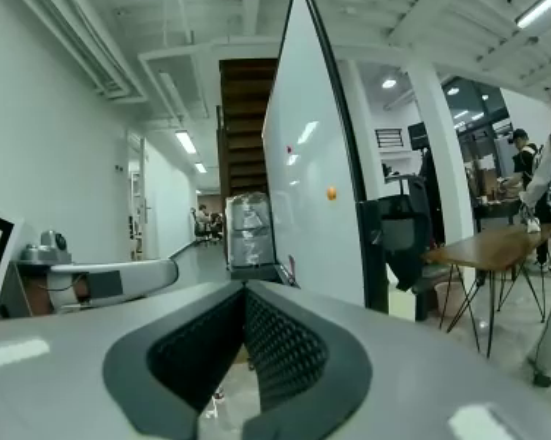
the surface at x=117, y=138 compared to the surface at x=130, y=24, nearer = The surface at x=130, y=24
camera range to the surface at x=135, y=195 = 9 ft
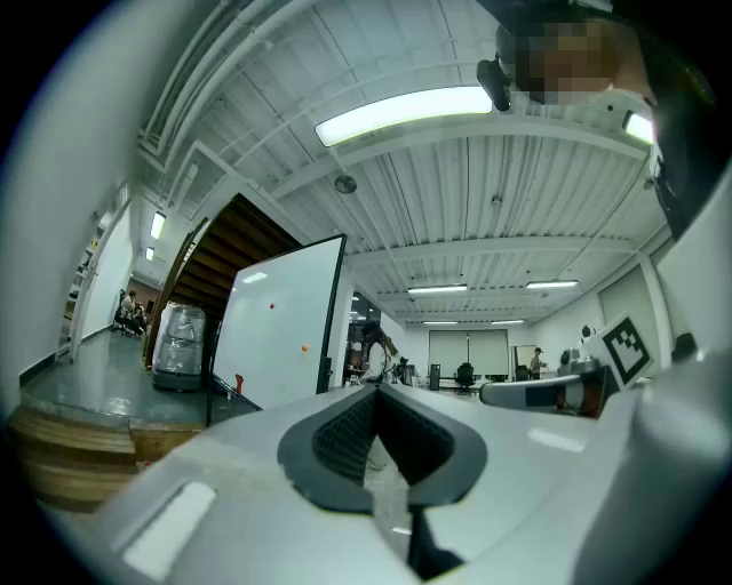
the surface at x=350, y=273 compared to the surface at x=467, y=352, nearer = The surface at x=350, y=273
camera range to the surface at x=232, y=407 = 5 ft
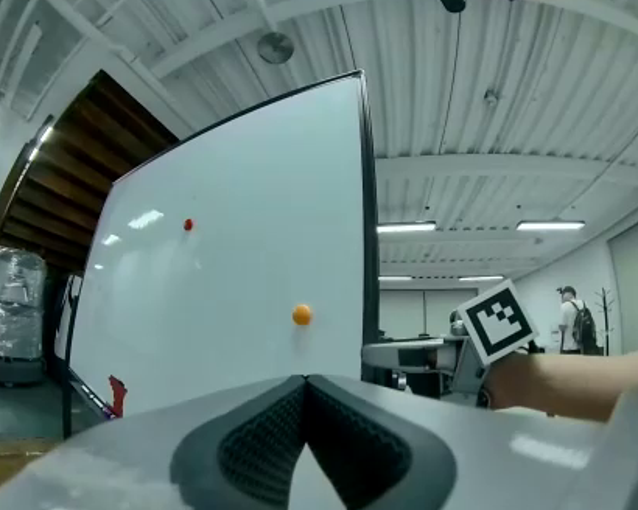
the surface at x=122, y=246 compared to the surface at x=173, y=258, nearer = The surface at x=173, y=258
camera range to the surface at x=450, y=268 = 15 ft
